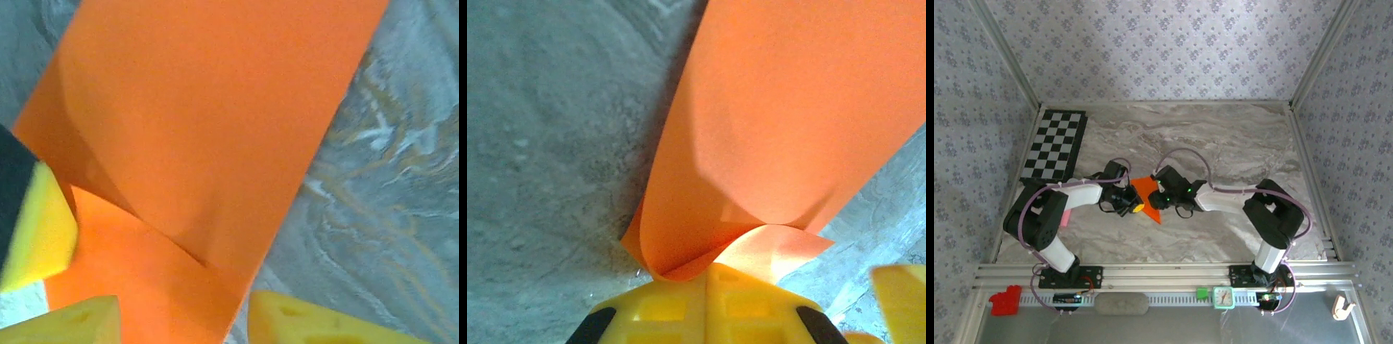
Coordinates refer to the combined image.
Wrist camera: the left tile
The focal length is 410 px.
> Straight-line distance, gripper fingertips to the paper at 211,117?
6.2 centimeters.
